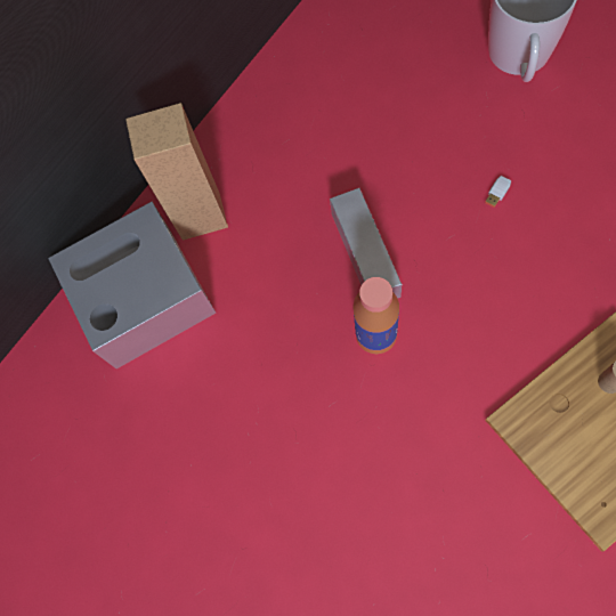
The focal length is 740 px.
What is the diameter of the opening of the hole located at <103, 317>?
1.2 in.

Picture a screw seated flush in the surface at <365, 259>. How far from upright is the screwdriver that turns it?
0 deg.

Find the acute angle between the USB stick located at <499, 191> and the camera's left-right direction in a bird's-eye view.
57 deg.

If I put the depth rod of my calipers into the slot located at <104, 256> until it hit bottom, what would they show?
1.4 in.

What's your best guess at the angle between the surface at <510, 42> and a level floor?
86 deg.

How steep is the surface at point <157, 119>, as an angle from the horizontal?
0 deg.

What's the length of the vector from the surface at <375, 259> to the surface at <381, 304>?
4.8 in.

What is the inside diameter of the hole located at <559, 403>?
0.8 in.

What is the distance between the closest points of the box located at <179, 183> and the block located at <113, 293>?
0.3 in.

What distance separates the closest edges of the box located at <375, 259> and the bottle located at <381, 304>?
0.3 in.

